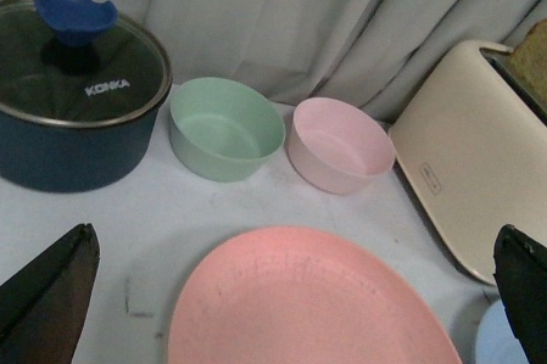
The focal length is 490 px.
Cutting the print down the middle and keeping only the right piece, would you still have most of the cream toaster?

yes

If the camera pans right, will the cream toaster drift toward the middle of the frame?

yes

